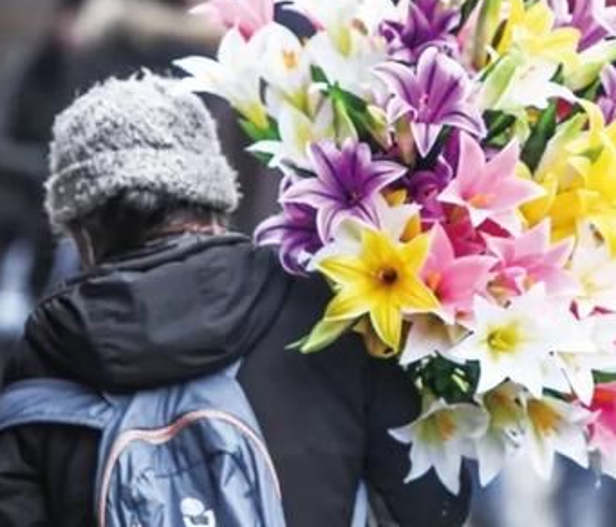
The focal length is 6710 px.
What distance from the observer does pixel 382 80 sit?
9.14m

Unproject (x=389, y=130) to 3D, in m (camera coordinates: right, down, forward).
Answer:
(0.11, -0.18, 9.16)

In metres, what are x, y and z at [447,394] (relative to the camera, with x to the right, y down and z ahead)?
(0.19, 0.18, 9.06)

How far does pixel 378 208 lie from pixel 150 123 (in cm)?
40

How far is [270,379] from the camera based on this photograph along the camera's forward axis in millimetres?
8986

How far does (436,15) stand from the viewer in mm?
9209

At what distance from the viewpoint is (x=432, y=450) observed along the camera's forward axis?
905cm

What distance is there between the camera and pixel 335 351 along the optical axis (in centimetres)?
909

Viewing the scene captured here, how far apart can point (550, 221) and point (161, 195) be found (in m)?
0.53

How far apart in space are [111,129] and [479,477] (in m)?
0.69

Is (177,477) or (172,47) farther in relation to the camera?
(172,47)

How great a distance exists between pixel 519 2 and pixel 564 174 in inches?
11.4

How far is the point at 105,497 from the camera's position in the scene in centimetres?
870

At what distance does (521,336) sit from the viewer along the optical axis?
29.3 ft

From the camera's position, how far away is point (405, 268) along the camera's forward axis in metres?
8.92

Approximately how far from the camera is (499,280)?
903cm

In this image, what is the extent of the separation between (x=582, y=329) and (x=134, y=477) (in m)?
0.70

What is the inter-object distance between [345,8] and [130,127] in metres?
0.34

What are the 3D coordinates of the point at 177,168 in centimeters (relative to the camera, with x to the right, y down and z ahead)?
(-18, -13, 918)
